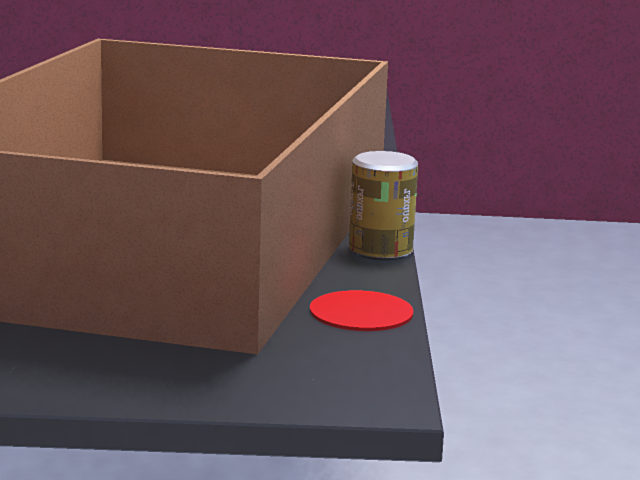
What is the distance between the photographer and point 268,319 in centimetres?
133.6

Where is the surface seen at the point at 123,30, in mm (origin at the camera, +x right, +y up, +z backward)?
(-600, 640, -4284)

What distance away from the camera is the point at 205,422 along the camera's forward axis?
1.169 m

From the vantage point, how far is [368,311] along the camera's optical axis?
55.72 inches

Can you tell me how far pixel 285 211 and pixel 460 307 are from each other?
231.0 cm

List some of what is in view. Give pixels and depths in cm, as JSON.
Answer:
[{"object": "can", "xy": [383, 205], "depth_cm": 155.8}]

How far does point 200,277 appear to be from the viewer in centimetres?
130.0

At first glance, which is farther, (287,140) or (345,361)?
(287,140)

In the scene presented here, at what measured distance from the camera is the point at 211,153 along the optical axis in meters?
1.901

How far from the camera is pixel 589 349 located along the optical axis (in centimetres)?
338.1

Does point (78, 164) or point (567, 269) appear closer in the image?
point (78, 164)

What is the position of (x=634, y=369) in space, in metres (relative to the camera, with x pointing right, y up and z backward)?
(0.734, -0.302, -3.273)

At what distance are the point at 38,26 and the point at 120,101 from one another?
2498 millimetres

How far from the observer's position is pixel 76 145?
1846 mm

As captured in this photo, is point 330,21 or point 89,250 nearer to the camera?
point 89,250

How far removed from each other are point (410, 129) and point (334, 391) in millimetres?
3147

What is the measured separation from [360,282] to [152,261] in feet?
0.936

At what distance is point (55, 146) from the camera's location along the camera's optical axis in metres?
1.780
